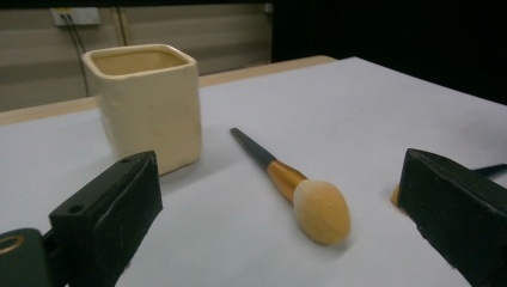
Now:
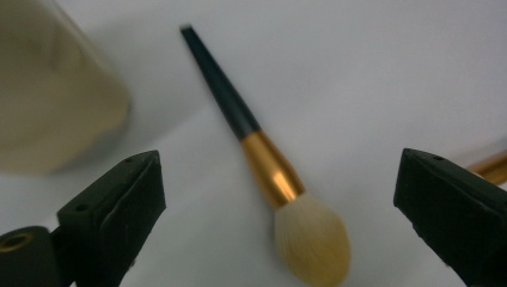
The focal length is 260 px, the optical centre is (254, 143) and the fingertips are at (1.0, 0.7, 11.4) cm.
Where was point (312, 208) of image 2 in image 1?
[313, 181]
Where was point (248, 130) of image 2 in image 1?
[269, 160]
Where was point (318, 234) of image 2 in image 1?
[320, 196]
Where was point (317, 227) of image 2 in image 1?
[318, 192]
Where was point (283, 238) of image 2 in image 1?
[299, 207]
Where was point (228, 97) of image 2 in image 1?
[257, 150]
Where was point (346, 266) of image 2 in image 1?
[347, 224]
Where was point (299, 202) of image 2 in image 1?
[305, 180]
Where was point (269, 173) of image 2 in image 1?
[284, 175]
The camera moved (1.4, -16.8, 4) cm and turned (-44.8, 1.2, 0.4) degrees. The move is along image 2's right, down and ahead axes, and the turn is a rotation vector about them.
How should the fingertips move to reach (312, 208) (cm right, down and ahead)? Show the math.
Match in image 1: (313, 181)
Lens distortion: small
Without the rotation = (313, 181) rotated by (44.8, -1.2, -0.4) degrees = (319, -49)
Parallax in y = -49 - 208 = -257 px
Pixels from centre = -49 - 143 = -192 px
Depth = (focal length · move down - pixels from centre · move ahead) / parallax = (260 · (-16.8) - (-192) · 4) / (-257) = (-4368 - (-768)) / (-257) = -3600 / (-257) = 14.0 cm
Right of the camera = (x - centre x) · depth / focal length = (312 - 254) · 14.0 / 260 = 3.1 cm
Down from the camera = (y - centre y) · depth / focal length = (208 - 143) · 14.0 / 260 = 3.5 cm
Offset = (right, down, depth) - fingertips = (3.1, 3.5, 14.0) - (1.0, 0.7, 11.4) = (2.1, 2.8, 2.6) cm
Between the fingers? no
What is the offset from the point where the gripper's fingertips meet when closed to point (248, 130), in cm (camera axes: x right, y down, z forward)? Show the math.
Match in image 1: (269, 160)
Lens distortion: small
Without the rotation = (269, 160) rotated by (44.8, -1.2, -0.4) degrees = (266, -83)
Parallax in y = -83 - 130 = -213 px
Pixels from centre = -83 - 143 = -226 px
Depth = (focal length · move down - pixels from centre · move ahead) / parallax = (260 · (-16.8) - (-226) · 4) / (-213) = (-4368 - (-904)) / (-213) = -3464 / (-213) = 16.3 cm
Right of the camera = (x - centre x) · depth / focal length = (248 - 254) · 16.3 / 260 = -0.4 cm
Down from the camera = (y - centre y) · depth / focal length = (130 - 143) · 16.3 / 260 = -0.8 cm
Offset = (right, down, depth) - fingertips = (-0.4, -0.8, 16.3) - (1.0, 0.7, 11.4) = (-1.4, -1.5, 4.9) cm
Between the fingers? no
